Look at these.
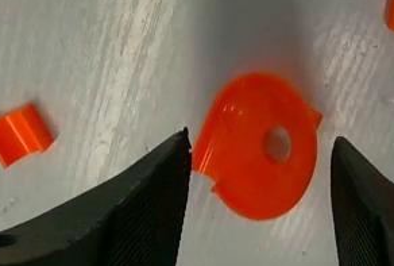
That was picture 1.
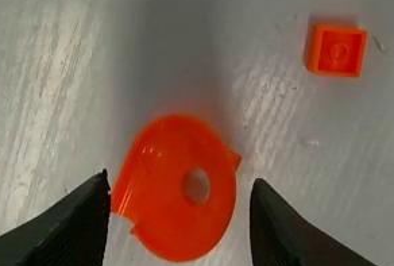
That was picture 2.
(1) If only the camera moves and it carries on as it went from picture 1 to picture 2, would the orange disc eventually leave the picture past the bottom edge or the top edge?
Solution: the bottom edge
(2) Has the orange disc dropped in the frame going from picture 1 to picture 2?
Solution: yes
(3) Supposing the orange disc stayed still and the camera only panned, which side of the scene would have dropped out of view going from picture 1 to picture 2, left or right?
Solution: left
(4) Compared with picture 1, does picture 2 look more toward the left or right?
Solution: right
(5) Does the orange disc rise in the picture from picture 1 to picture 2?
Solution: no
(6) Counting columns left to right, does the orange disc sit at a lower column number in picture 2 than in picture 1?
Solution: yes
